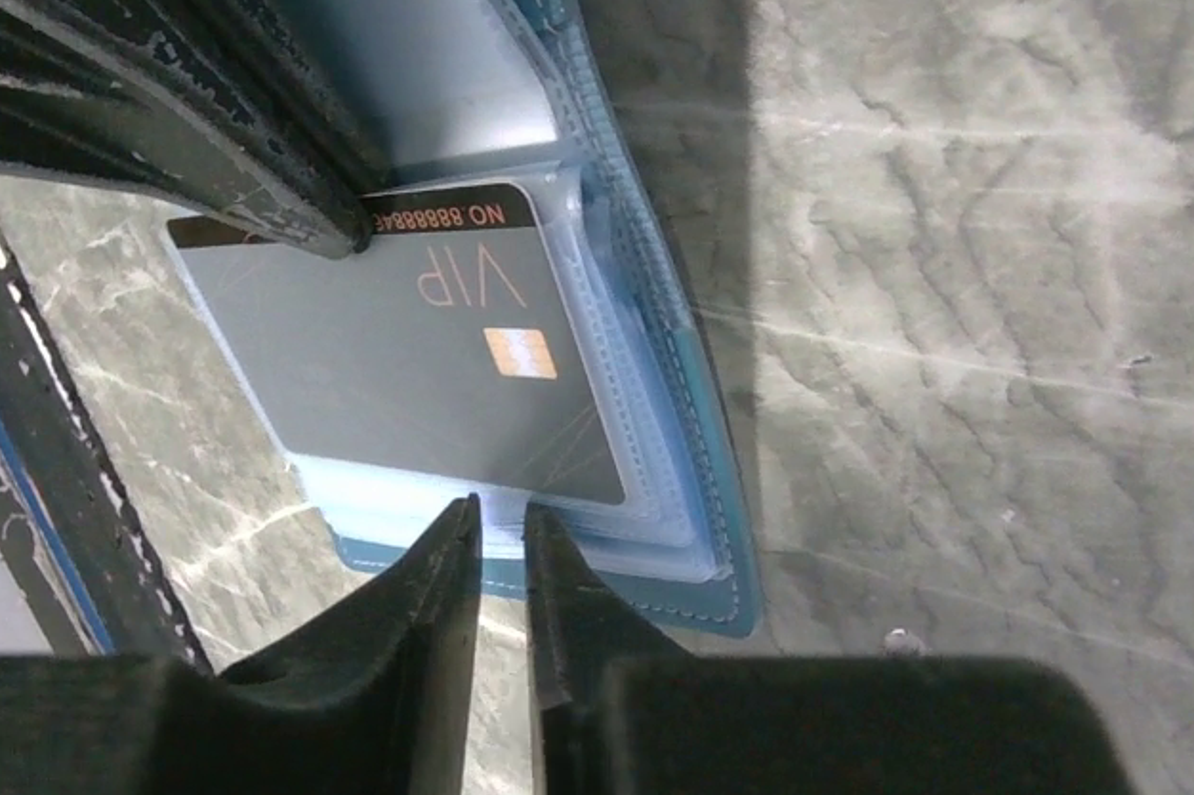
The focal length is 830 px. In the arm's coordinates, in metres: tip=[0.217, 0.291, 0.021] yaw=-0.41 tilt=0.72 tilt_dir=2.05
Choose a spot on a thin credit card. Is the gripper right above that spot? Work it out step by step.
Thin credit card: at (401, 344)
Going straight down, the gripper lands at: (499, 519)
Error right in the picture ≈ -0.012 m
Error up in the picture ≈ 0.034 m
Picture right, in the arm's axes = (cos(yaw), sin(yaw)) = (cos(-0.41), sin(-0.41)) = (0.917, -0.399)
Picture up, in the arm's axes = (-sin(yaw), cos(yaw)) = (0.399, 0.917)
Move = error right × picture right + error up × picture up = -0.012 × (0.917, -0.399) + 0.034 × (0.399, 0.917) = (0.003, 0.036) m
Target = tip + move = (0.217, 0.291) + (0.003, 0.036) = (0.220, 0.327) m
Length of the move = √(0.003² + 0.036²) = 0.036 m
Lined up (within 0.02 m)? 0.036 ≥ 0.02, so no
